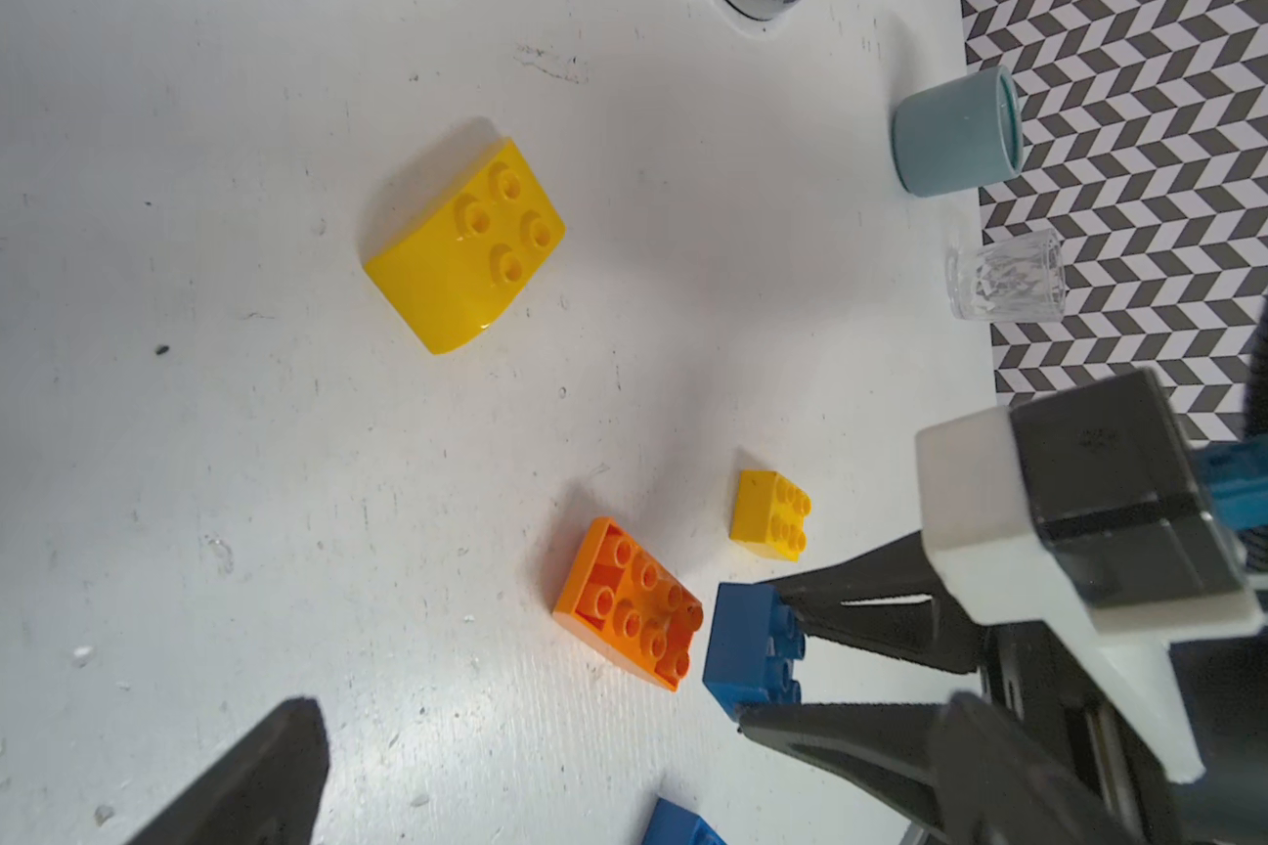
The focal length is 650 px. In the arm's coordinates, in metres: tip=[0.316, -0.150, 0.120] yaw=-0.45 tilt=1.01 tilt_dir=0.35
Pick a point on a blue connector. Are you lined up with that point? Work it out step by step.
Blue connector: at (1266, 476)
Where the gripper would land if lowered vertically: (285, 604)
Gap right in the picture ~ 0.090 m
Gap up in the picture ~ 0.030 m
Picture right, in the arm's axes = (cos(yaw), sin(yaw)) = (cos(-0.45), sin(-0.45)) = (0.900, -0.435)
Picture up, in the arm's axes = (-sin(yaw), cos(yaw)) = (0.435, 0.900)
Move = gap right * picture right + gap up * picture up = 0.090 * (0.900, -0.435) + 0.030 * (0.435, 0.900) = (0.094, -0.012) m
Target = tip + move = (0.316, -0.150) + (0.094, -0.012) = (0.410, -0.162) m
Distance to move = sqrt(0.094**2 + (-0.012)**2) = 0.095 m
Lined up (within 0.02 m)? 0.095 >= 0.02, so no
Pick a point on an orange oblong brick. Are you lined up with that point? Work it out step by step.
Orange oblong brick: at (634, 615)
Where the gripper would land if lowered vertically: (285, 604)
Gap right in the picture ~ 0.111 m
Gap up in the picture ~ -0.016 m
Picture right, in the arm's axes = (cos(yaw), sin(yaw)) = (cos(-0.45), sin(-0.45)) = (0.900, -0.435)
Picture up, in the arm's axes = (-sin(yaw), cos(yaw)) = (0.435, 0.900)
Move = gap right * picture right + gap up * picture up = 0.111 * (0.900, -0.435) + (-0.016) * (0.435, 0.900) = (0.093, -0.063) m
Target = tip + move = (0.316, -0.150) + (0.093, -0.063) = (0.409, -0.213) m
Distance to move = sqrt(0.093**2 + (-0.063)**2) = 0.112 m
Lined up (within 0.02 m)? 0.112 >= 0.02, so no
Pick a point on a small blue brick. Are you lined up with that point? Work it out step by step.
Small blue brick: at (758, 644)
Where the gripper would land if lowered vertically: (285, 604)
Gap right in the picture ~ 0.129 m
Gap up in the picture ~ -0.022 m
Picture right, in the arm's axes = (cos(yaw), sin(yaw)) = (cos(-0.45), sin(-0.45)) = (0.900, -0.435)
Picture up, in the arm's axes = (-sin(yaw), cos(yaw)) = (0.435, 0.900)
Move = gap right * picture right + gap up * picture up = 0.129 * (0.900, -0.435) + (-0.022) * (0.435, 0.900) = (0.107, -0.076) m
Target = tip + move = (0.316, -0.150) + (0.107, -0.076) = (0.423, -0.226) m
Distance to move = sqrt(0.107**2 + (-0.076)**2) = 0.131 m
Lined up (within 0.02 m)? 0.131 >= 0.02, so no
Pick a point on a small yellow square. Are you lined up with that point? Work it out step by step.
Small yellow square: at (770, 505)
Where the gripper would land if lowered vertically: (285, 604)
Gap right in the picture ~ 0.207 m
Gap up in the picture ~ 0.015 m
Picture right, in the arm's axes = (cos(yaw), sin(yaw)) = (cos(-0.45), sin(-0.45)) = (0.900, -0.435)
Picture up, in the arm's axes = (-sin(yaw), cos(yaw)) = (0.435, 0.900)
Move = gap right * picture right + gap up * picture up = 0.207 * (0.900, -0.435) + 0.015 * (0.435, 0.900) = (0.193, -0.077) m
Target = tip + move = (0.316, -0.150) + (0.193, -0.077) = (0.509, -0.227) m
Distance to move = sqrt(0.193**2 + (-0.077)**2) = 0.208 m
Lined up (within 0.02 m)? 0.208 >= 0.02, so no
